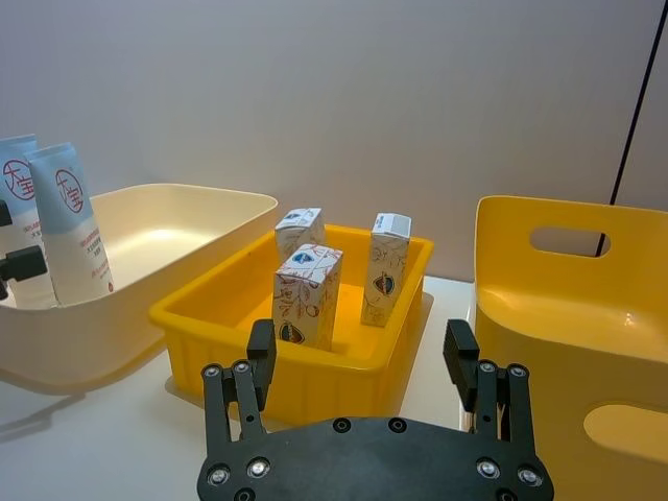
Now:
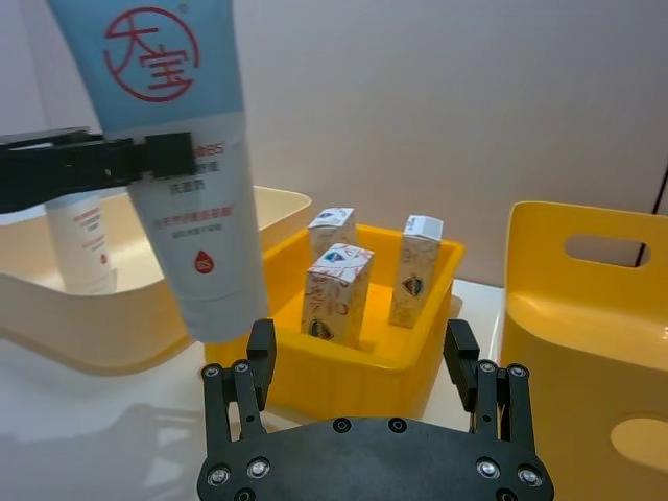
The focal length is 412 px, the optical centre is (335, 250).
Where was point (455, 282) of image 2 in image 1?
[425, 279]
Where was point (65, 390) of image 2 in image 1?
[16, 413]
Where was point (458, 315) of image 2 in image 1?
[429, 312]
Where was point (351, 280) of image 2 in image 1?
[320, 281]
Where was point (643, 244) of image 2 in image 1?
[603, 234]
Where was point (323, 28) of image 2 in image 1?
[283, 26]
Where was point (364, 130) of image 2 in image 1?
[329, 129]
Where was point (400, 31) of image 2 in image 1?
[361, 29]
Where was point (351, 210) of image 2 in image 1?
[318, 210]
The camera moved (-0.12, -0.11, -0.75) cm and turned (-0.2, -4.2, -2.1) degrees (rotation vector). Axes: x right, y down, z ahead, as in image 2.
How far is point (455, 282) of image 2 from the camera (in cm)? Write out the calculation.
Match in image 1: (425, 279)
Lens distortion: small
With the camera's turn undone = (425, 279) rotated by (0.2, 4.2, 2.1) degrees = (456, 282)
Shift in x = 456 − 455 = 1 px, too small to triangulate
Depth ≈ 52.2 cm
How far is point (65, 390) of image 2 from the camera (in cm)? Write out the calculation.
Match in image 1: (16, 413)
Lens distortion: small
With the camera's turn undone = (16, 413) rotated by (0.2, 4.2, 2.1) degrees = (57, 392)
Shift in x = 57 − 65 = -8 px, too small to triangulate
Depth ≈ 32.2 cm
